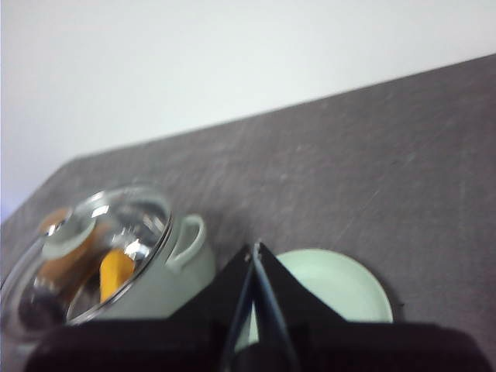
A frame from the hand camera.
Relative to my fingers, the plate at [325, 291] is on my right.
In the pointing direction, the distance still to close between the jaws and the plate at [325, 291] is 0.226m.
For the arm to point straight at the plate at [325, 291], its up/down shift in the gripper's own frame is 0.195m down.
